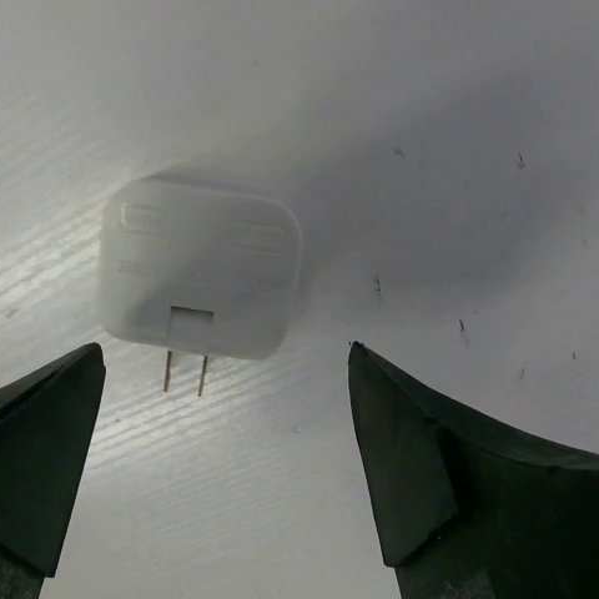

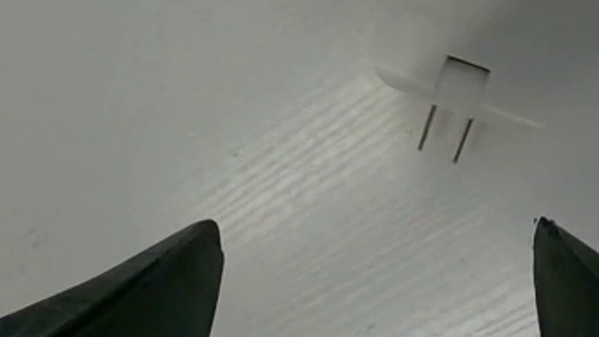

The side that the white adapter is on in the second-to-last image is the left.
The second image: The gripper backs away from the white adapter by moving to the left.
